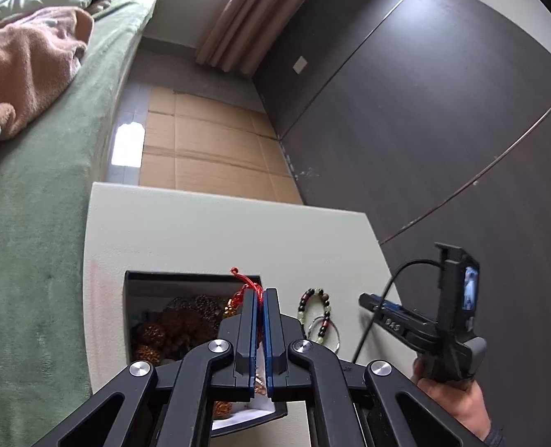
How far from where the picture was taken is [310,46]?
110.2 cm

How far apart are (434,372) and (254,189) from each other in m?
0.90

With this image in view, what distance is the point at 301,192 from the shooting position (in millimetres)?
1126

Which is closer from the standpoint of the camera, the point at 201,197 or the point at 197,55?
the point at 201,197

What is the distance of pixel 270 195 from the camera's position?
102.9cm

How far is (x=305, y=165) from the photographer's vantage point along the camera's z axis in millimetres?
1116

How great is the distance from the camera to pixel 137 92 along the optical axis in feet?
3.05

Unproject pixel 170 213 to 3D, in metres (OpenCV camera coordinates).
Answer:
(-0.106, -0.011, 0.243)

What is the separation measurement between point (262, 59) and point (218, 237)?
5.210 ft

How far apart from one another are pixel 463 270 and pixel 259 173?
3.082 feet

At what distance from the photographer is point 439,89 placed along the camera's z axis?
0.60m

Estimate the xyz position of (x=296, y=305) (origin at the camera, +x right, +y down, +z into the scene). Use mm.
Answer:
(24, 91, 272)

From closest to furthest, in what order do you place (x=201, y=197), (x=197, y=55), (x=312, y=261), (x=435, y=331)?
(x=435, y=331)
(x=201, y=197)
(x=312, y=261)
(x=197, y=55)

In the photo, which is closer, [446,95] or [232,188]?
[446,95]

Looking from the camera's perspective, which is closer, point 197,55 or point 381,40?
point 381,40

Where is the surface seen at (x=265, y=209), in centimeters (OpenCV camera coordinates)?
(-1.3, -1.8, 32.2)

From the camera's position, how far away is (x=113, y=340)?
0.497ft

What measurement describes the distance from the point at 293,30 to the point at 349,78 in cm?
67.4

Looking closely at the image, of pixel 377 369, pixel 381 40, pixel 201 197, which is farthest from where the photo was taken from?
pixel 381 40

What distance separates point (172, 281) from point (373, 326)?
0.28m

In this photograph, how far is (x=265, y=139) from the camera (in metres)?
1.23

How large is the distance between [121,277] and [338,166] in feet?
2.97

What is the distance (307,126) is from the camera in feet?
3.65
